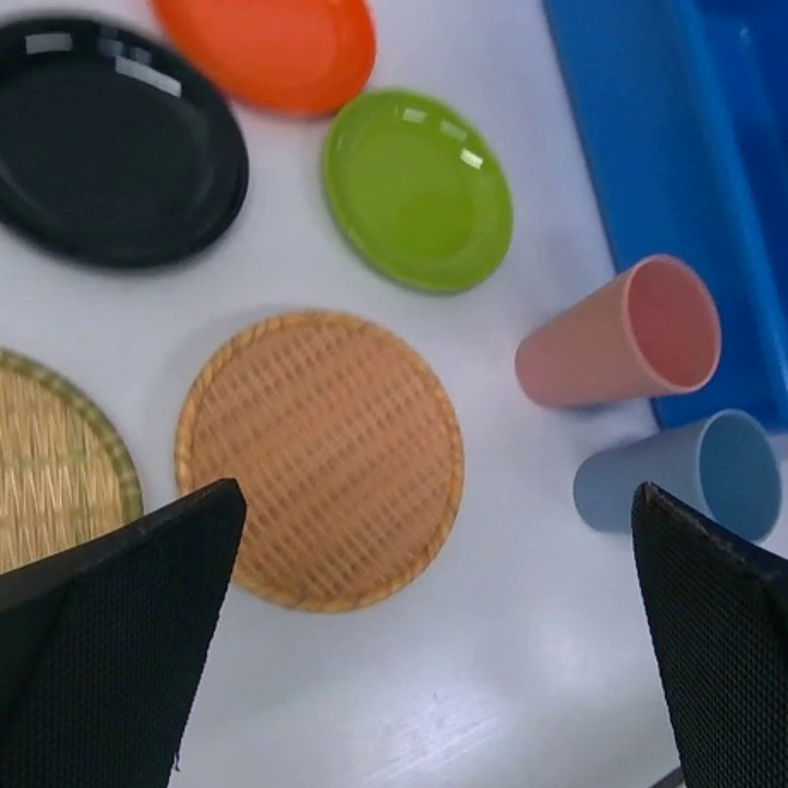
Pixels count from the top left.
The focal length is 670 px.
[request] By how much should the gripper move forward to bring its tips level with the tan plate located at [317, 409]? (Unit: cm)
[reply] around 17.8 cm
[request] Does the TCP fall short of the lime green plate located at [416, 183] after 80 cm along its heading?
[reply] no
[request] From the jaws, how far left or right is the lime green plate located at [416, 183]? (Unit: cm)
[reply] left by 2.8 cm
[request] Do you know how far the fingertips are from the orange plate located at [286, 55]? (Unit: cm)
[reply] around 40.6 cm
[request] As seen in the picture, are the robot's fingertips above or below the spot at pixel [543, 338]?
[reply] below
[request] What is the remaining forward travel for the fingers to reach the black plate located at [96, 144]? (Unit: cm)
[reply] around 26.7 cm
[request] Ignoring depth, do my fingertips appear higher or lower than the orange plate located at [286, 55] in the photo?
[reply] lower
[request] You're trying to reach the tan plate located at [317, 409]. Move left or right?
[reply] left
